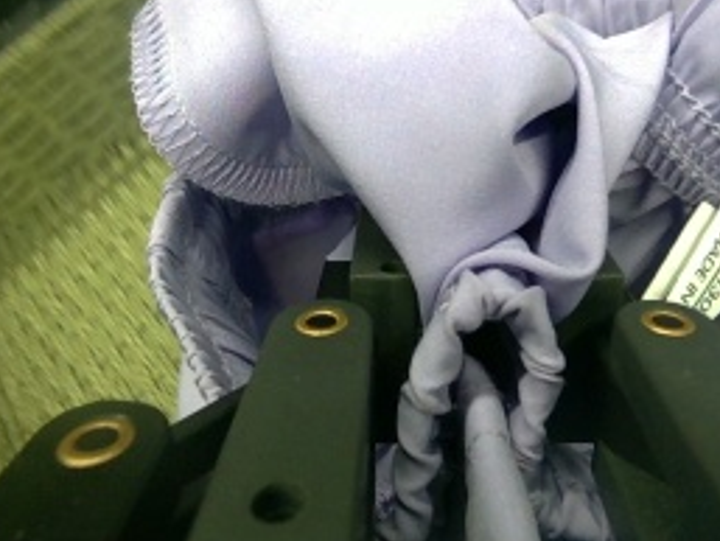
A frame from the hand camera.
Input: What's the distance to the surface at (189, 135) from the camera position?
Output: The depth is 4.2 in.
Input: Please compute the straight-line distance between the surface at (135, 326) and the surface at (376, 135).
Output: approx 9.0 in
Input: Estimate the depth separation of the surface at (135, 326) relative to the surface at (376, 135).
Output: About 7.8 in further away.
Input: The surface at (494, 315) — depth?
Output: About 3.2 in from the camera.
Input: Which one is farther, camera-wise: the surface at (186, 149) or the surface at (427, 427)?
Output: I think the surface at (186, 149).
